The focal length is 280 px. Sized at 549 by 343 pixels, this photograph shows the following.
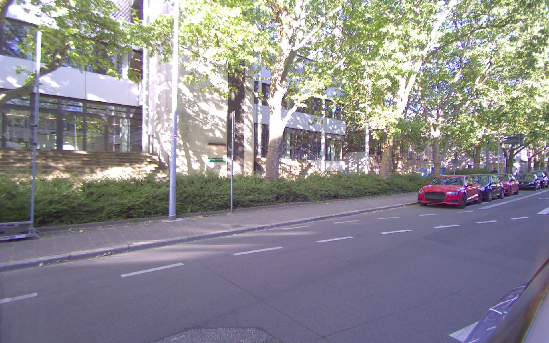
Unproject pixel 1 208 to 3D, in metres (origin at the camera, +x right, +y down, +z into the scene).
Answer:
(-5.67, 0.82, 5.96)

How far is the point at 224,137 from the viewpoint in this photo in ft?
60.5

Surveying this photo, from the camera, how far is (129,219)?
7.44 metres

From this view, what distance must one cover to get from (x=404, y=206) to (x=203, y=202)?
863cm

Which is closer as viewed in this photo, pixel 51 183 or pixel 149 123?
pixel 51 183

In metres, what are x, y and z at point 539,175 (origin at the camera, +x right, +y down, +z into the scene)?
(24.01, 0.66, 25.35)

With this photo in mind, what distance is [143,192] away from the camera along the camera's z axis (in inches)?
329

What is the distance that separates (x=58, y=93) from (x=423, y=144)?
4662 cm

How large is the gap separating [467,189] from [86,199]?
46.2 ft

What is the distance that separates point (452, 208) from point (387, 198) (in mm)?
3216

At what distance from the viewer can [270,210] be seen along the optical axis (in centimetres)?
988

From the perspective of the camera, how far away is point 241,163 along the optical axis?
63.4ft

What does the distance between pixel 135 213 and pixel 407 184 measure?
15.8 metres

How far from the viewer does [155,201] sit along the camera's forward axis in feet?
26.7

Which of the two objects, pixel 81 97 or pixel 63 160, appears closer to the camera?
pixel 63 160

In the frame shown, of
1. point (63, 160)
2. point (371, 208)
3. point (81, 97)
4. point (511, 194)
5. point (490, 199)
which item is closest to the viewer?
point (371, 208)

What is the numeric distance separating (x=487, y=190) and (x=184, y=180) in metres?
15.3

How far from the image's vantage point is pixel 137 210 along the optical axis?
7707 millimetres

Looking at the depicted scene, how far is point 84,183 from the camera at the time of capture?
8.09 m

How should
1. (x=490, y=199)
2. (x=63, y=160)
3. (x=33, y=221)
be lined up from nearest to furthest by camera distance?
(x=33, y=221)
(x=63, y=160)
(x=490, y=199)

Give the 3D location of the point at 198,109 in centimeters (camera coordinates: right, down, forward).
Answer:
(-440, -346, 1726)

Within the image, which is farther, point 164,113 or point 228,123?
point 228,123

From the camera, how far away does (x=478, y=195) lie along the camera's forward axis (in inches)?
526
